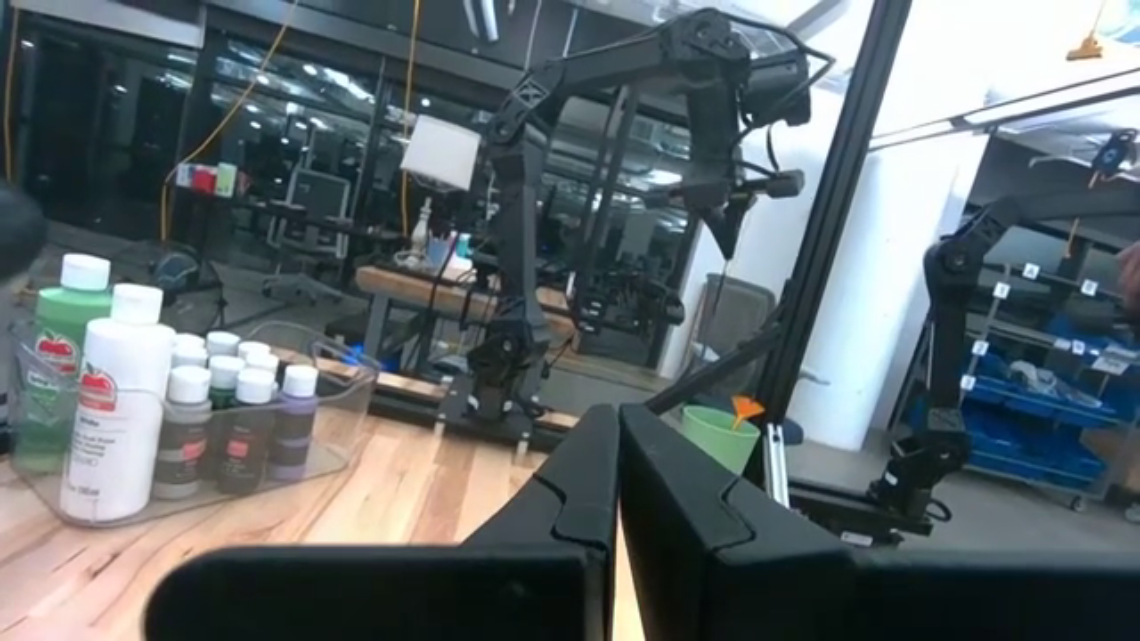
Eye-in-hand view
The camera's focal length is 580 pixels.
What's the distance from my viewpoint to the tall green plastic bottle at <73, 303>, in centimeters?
41.3cm.
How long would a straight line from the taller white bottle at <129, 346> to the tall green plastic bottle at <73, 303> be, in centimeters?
8.4cm.
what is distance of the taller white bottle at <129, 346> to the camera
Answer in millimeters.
375mm.
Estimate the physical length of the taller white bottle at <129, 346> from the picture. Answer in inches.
6.5in.
